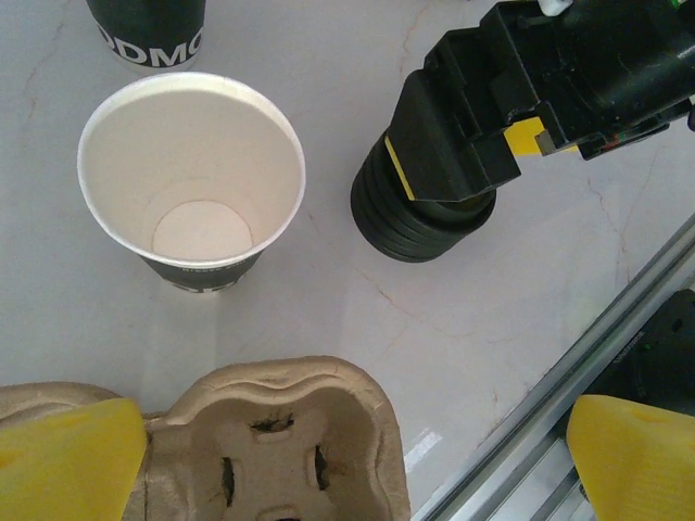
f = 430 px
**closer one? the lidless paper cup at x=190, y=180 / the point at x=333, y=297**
the lidless paper cup at x=190, y=180

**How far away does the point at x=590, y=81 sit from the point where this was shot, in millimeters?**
161 mm

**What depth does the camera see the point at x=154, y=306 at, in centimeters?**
25.3 cm

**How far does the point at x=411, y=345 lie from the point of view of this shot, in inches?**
11.5 in

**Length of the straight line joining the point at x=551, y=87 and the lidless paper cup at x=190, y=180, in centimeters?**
19.2 cm

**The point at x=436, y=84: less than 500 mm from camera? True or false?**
true

